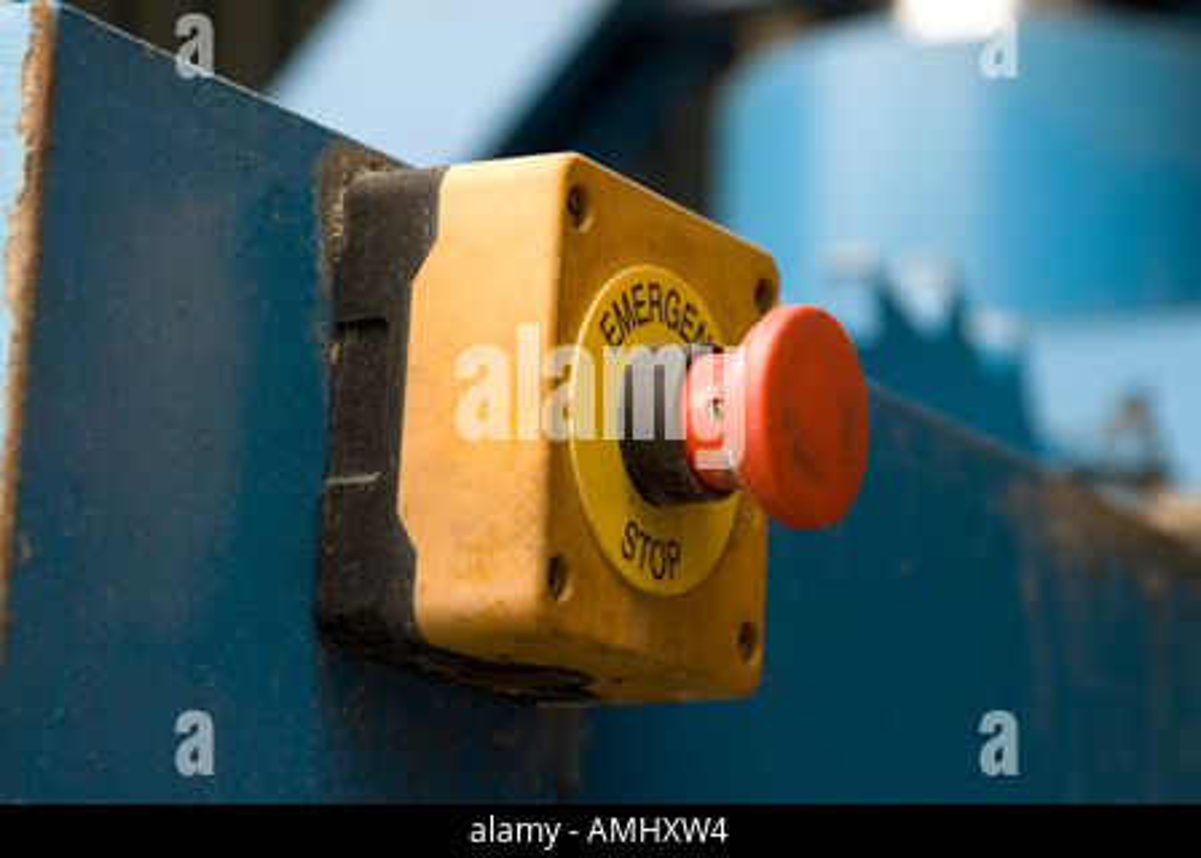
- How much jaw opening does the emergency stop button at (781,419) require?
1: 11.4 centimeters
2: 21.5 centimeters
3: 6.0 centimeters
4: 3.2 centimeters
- 4: 3.2 centimeters
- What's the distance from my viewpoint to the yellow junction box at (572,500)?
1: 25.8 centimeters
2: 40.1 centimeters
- 2: 40.1 centimeters
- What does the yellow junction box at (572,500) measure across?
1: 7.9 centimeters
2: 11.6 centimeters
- 1: 7.9 centimeters
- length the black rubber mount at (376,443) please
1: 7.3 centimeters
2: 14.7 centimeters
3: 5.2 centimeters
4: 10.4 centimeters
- 1: 7.3 centimeters
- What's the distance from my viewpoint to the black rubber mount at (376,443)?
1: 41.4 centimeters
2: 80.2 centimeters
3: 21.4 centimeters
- 1: 41.4 centimeters
